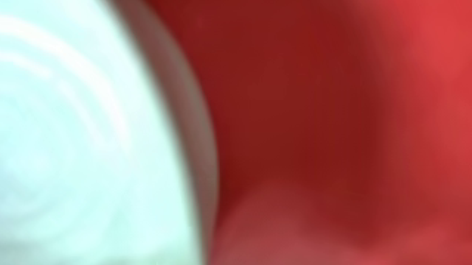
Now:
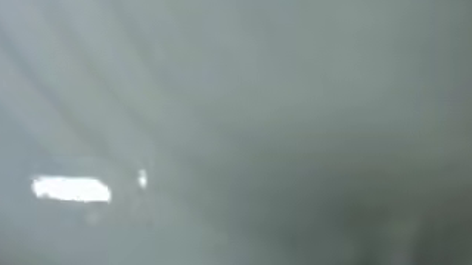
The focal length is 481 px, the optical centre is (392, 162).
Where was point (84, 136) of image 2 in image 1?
out of view
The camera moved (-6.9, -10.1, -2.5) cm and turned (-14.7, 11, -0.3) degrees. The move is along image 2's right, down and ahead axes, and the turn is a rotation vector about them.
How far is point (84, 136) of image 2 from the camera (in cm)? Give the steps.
Match in image 1: out of view, so can't triangulate
Depth by eye: about 8.6 cm
